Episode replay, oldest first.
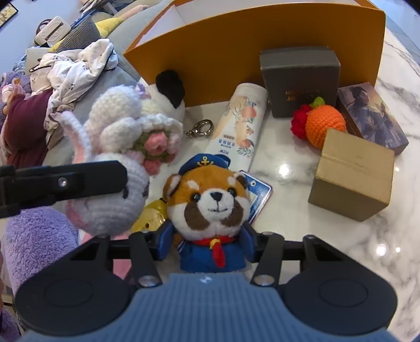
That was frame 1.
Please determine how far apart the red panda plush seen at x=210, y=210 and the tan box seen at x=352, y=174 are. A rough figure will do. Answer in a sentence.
It's about 95 mm.
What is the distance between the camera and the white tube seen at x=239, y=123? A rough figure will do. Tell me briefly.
Around 198 mm.
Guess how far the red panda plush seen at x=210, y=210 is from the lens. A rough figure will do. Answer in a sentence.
The depth is 112 mm.
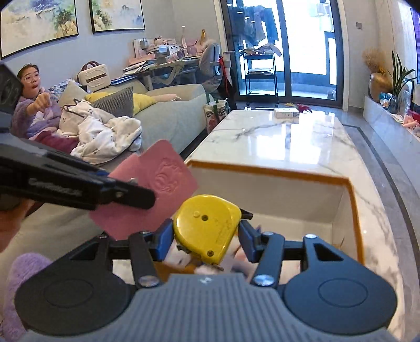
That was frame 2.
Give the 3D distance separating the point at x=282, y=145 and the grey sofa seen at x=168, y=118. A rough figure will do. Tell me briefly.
Best guess: 823 mm.
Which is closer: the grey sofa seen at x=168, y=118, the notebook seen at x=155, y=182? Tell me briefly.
Closer: the notebook
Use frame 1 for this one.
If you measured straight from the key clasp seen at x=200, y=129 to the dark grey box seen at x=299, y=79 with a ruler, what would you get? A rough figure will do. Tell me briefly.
Close to 138 mm.
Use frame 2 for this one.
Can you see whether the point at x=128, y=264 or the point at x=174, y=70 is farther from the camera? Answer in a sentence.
The point at x=174, y=70, it's more distant.
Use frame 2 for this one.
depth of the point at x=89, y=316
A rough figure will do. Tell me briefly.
Maybe 33 mm.
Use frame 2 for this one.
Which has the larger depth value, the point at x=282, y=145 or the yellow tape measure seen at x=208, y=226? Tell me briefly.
Farther: the point at x=282, y=145
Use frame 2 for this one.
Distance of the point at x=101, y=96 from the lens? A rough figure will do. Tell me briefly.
1142 mm from the camera.
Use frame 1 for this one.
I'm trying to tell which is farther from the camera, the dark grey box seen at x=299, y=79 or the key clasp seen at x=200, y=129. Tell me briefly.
The key clasp, I'd say.
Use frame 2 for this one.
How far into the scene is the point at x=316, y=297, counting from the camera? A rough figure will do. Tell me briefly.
About 41 mm from the camera.
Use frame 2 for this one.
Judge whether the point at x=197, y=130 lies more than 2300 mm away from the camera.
no
